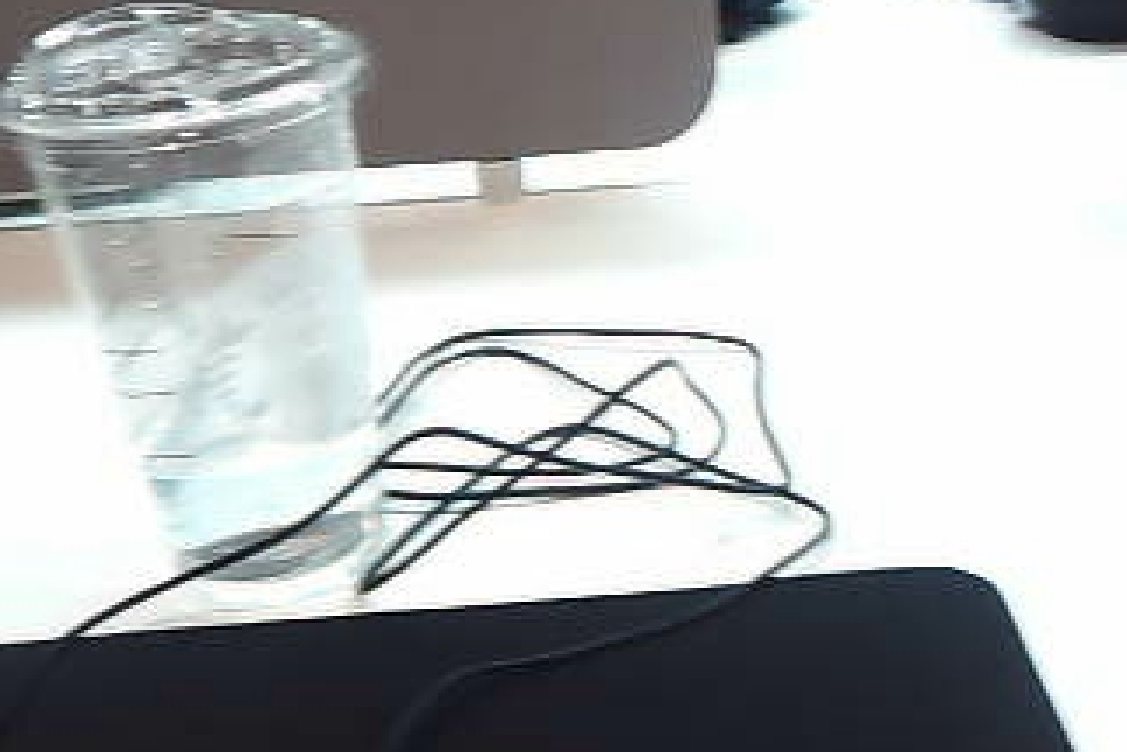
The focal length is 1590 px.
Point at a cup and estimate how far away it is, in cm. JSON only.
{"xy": [180, 127], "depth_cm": 37.8}
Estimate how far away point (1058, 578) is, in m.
0.42
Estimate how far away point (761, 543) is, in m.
0.45
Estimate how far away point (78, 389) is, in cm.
58.0
